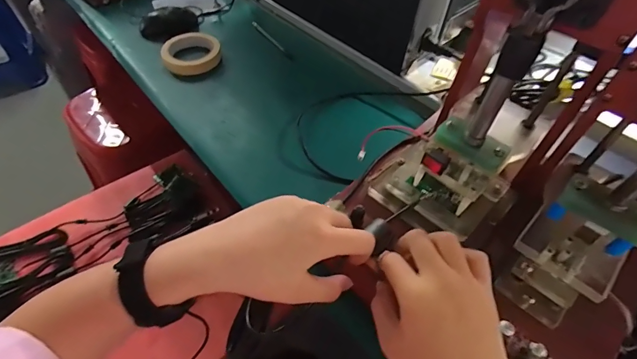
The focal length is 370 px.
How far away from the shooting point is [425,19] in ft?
1.82

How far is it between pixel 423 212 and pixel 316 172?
0.19 meters

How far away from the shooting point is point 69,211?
0.67 meters

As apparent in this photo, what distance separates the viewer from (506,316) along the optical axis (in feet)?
1.08

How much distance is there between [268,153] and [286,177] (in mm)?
47

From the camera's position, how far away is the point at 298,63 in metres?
0.65

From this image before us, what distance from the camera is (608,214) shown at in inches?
11.47

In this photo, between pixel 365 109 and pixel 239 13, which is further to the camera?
pixel 239 13

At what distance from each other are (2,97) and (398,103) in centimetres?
162.8

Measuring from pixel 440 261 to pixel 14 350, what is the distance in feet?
1.01

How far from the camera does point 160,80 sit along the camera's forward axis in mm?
606

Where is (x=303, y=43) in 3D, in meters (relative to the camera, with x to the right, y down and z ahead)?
(-0.029, -0.250, 0.672)

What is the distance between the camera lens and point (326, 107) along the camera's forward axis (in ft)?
1.90

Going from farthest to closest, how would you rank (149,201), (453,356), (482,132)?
1. (149,201)
2. (482,132)
3. (453,356)

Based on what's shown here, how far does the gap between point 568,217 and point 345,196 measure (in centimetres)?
19.0

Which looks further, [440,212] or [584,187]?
[440,212]

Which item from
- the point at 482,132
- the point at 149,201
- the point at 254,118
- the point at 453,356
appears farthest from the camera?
the point at 149,201

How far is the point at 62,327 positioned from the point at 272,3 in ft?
2.29

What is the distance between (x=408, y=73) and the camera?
1.983 ft

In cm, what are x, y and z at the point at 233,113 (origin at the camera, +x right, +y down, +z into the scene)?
(-12.9, -10.1, 55.0)

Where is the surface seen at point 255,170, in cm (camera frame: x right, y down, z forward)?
(-8.5, -1.3, 49.1)

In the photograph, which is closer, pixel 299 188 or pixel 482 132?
pixel 482 132

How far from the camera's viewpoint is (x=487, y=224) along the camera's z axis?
36.8 cm
